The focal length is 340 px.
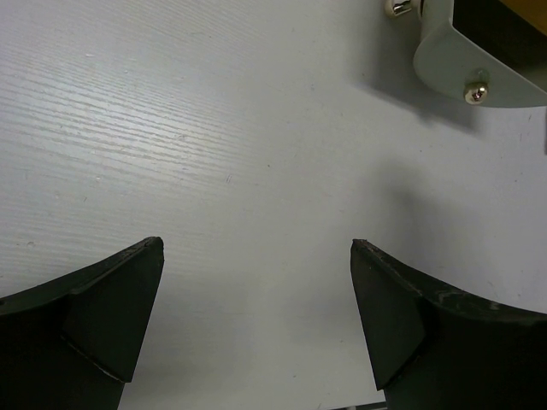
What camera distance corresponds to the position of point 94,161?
8.98 inches

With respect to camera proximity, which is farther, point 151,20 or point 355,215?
point 355,215

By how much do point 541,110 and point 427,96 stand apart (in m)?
0.285

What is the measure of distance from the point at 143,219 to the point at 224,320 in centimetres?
10.5

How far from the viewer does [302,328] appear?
0.313 metres

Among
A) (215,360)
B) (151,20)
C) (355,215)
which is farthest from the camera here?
(355,215)

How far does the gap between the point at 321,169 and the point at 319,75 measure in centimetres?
9.0

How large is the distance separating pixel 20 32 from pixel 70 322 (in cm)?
21.6

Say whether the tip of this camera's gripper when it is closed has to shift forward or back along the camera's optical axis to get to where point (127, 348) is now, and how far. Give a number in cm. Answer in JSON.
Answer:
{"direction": "back", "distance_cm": 3.6}

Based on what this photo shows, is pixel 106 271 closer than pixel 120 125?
Yes

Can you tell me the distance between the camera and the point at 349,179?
1.113 feet

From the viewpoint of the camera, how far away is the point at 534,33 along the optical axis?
35.5 cm

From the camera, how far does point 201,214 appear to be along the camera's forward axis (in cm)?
26.5

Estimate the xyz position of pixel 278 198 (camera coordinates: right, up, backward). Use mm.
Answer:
(10, 9, -298)

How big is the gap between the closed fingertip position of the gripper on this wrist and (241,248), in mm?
134

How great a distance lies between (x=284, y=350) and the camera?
0.995 ft

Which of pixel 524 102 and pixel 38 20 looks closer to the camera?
pixel 38 20

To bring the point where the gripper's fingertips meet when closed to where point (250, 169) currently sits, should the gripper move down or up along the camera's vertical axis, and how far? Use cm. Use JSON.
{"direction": "up", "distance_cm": 5.0}

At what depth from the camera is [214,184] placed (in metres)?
0.270

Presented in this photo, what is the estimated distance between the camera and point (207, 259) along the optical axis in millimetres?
267

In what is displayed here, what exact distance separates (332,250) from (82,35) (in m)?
0.268

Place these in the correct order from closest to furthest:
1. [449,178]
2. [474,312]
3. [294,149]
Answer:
1. [474,312]
2. [294,149]
3. [449,178]

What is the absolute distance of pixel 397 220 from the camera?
0.373 m

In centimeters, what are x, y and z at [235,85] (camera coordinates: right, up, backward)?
(-2.6, 10.2, -27.8)

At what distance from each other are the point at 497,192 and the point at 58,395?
550 mm

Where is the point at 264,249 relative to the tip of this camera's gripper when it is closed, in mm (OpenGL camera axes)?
(3, -19, -143)

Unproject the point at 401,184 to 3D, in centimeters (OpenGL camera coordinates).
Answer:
(15.1, 2.6, -37.6)
